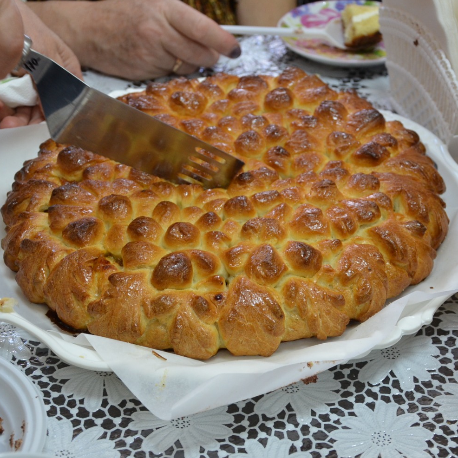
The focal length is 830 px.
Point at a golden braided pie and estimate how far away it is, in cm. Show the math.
Pixel: (235, 238)
Endpoints: (5, 257), (443, 186)
Size in the image = √((443 − 5)² + (257 − 186)²) = 444 px
Physical size ≈ 30.9 cm
Distance = focal length × physical size / size in the image = 830 × 30.9 / 444 = 57.8 cm
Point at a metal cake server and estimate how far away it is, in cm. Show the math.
Pixel: (122, 129)
Endpoints: (20, 64), (227, 185)
Size in the image = √((227 − 20)² + (185 − 64)²) = 240 px
Physical size ≈ 17.4 cm
Distance = focal length × physical size / size in the image = 830 × 17.4 / 240 = 60.2 cm
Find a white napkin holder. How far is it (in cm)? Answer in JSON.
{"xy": [435, 88], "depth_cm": 70.9}
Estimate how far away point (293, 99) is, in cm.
70.2
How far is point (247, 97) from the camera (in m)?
0.700
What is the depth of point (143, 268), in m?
0.556
